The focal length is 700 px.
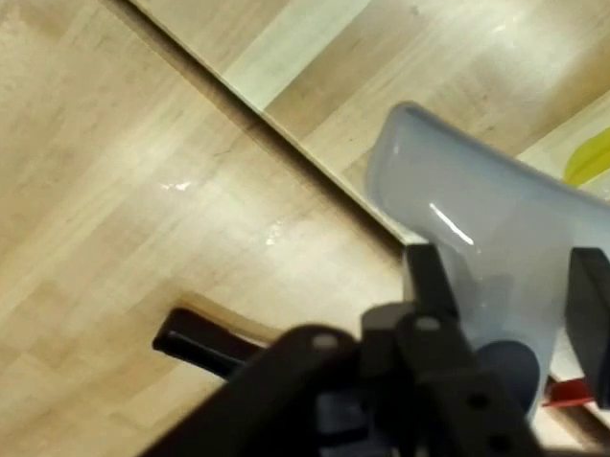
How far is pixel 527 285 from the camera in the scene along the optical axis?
0.525ft

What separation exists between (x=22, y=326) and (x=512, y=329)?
1.422 feet

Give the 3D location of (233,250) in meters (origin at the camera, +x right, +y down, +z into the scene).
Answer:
(-0.041, 0.013, 0.421)

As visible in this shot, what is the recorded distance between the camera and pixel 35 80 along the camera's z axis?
1.284 ft

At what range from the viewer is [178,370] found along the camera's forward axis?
0.500 metres

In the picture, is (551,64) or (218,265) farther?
(218,265)

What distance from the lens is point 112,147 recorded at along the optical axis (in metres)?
0.402

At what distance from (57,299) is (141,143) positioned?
0.152 m

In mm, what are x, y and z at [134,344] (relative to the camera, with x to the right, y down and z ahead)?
(-115, 79, 497)

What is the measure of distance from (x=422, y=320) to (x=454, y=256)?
0.135ft

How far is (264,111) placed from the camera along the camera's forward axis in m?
0.363

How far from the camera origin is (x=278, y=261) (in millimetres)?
416

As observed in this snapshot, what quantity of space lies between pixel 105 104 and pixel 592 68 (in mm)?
248

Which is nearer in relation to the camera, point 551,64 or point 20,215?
point 551,64

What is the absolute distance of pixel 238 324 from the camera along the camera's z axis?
457mm

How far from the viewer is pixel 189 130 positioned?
1.252ft

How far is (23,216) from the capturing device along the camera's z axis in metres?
0.451

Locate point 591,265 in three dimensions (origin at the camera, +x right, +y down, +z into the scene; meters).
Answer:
(0.064, 0.008, 0.151)

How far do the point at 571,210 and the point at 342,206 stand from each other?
0.754 feet

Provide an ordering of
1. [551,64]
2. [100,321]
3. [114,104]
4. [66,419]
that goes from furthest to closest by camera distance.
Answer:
[66,419] → [100,321] → [114,104] → [551,64]

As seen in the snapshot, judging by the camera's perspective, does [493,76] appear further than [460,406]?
Yes

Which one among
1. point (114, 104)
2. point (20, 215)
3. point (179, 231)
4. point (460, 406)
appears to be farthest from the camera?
point (20, 215)

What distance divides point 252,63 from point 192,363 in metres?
0.207
